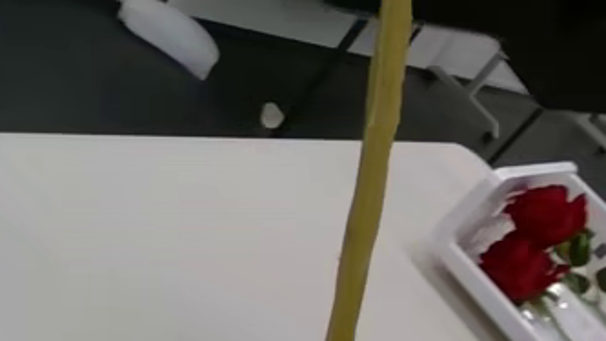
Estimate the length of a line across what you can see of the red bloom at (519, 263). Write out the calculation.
Physical size ≈ 6.6 cm
Edges: (499, 243), (545, 289)
Size in pixels = sqrt((545 - 499)^2 + (289 - 243)^2) = 65 px
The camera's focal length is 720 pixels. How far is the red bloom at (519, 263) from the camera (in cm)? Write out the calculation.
Distance = focal length * physical size / size in pixels = 720 * 6.6 / 65 = 73.1 cm
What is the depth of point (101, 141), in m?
0.596
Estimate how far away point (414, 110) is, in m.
3.515
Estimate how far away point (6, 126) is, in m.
1.728
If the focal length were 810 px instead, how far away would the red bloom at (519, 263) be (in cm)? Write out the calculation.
Distance = focal length * physical size / size in pixels = 810 * 6.6 / 65 = 82.2 cm
